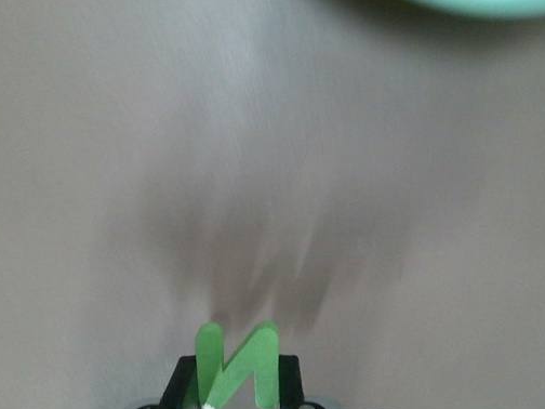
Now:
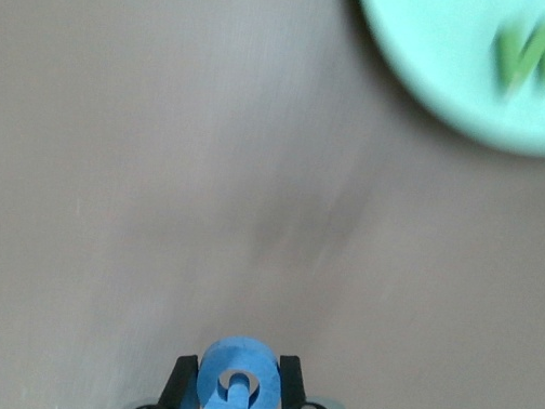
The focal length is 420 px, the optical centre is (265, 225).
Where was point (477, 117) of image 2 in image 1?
out of view
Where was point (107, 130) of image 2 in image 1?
out of view
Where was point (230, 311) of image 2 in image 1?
[171, 300]
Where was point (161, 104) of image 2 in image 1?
[34, 52]
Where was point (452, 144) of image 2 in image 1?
[412, 41]
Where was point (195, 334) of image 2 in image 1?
[132, 337]
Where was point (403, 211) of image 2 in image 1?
[365, 138]
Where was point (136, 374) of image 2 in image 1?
[70, 399]
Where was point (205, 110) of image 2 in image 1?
[91, 51]
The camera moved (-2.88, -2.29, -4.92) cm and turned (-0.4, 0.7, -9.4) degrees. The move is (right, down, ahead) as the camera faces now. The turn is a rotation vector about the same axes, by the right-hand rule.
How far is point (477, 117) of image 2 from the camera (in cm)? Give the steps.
Same point in image 1: out of view, so can't triangulate
Depth ~ 19.2 cm
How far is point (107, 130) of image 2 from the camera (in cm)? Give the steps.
Same point in image 1: out of view, so can't triangulate
Depth ~ 21.6 cm
